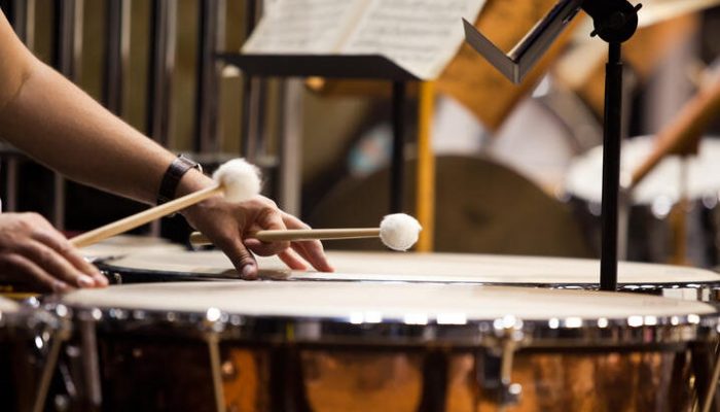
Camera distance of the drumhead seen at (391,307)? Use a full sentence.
The camera sees the drumhead seen at (391,307) at a depth of 182.3 centimeters.

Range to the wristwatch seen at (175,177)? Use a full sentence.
The range from the camera to the wristwatch seen at (175,177) is 234.5 centimeters.

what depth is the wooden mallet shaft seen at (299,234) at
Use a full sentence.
Seen from the camera, the wooden mallet shaft seen at (299,234) lies at a depth of 218.7 centimeters.

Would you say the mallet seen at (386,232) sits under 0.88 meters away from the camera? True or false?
false

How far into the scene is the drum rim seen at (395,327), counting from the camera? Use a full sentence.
The z-distance from the camera to the drum rim seen at (395,327) is 176.4 centimeters.

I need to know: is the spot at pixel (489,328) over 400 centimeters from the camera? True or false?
false

